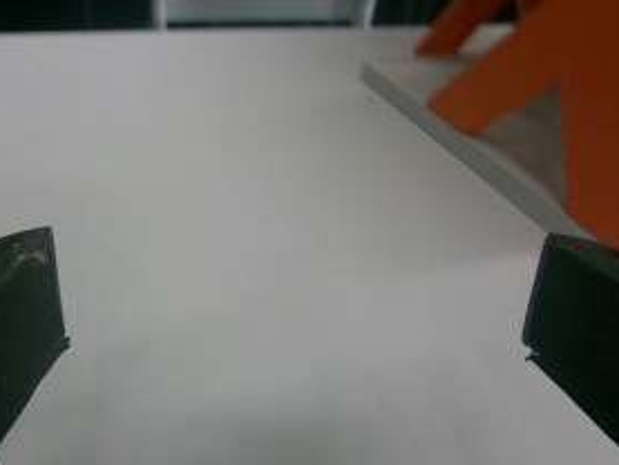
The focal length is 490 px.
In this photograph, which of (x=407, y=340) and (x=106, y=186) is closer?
(x=407, y=340)

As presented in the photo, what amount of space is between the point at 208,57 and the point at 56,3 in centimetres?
142.0

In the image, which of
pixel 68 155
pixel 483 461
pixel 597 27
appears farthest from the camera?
pixel 68 155

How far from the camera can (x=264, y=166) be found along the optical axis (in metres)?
0.24

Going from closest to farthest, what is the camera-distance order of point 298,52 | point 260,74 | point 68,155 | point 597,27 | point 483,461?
point 483,461, point 597,27, point 68,155, point 260,74, point 298,52

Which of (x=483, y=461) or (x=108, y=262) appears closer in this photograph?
(x=483, y=461)

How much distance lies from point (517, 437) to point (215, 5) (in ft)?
5.69

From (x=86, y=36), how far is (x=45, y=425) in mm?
316

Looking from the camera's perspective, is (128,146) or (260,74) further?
(260,74)

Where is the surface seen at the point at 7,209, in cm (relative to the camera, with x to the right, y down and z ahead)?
(-12.7, -1.0, 19.0)

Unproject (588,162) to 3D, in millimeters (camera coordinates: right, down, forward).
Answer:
(113, -29, 212)

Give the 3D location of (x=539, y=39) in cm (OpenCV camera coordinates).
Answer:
(9.8, -8.4, 22.2)

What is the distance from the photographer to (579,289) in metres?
0.09

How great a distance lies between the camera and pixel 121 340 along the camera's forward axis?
0.492 ft

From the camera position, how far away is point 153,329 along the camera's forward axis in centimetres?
15.5

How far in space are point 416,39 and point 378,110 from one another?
162mm

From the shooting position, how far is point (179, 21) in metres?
1.62

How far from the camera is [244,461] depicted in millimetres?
128

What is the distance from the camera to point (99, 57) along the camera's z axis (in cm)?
32.2

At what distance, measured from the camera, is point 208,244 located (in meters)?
0.19

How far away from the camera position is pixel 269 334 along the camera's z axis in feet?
0.53

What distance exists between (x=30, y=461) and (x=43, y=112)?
0.20 metres

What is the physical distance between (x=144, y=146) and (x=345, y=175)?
10.3cm
